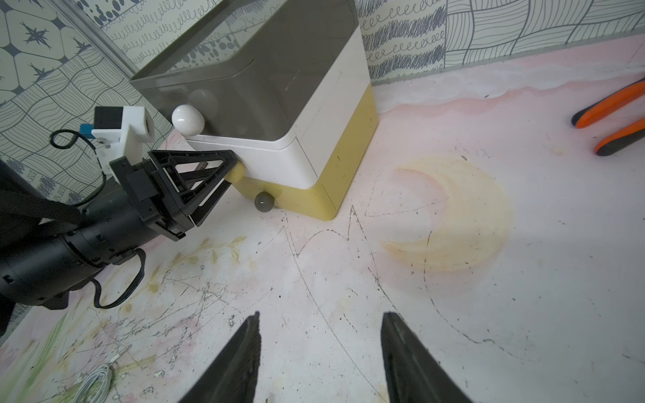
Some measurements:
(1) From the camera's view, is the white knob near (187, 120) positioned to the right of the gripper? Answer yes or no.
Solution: no
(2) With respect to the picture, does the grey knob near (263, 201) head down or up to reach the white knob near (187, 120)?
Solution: up
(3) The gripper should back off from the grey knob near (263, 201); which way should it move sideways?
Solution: right
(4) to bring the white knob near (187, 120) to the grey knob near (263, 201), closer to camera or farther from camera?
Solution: farther
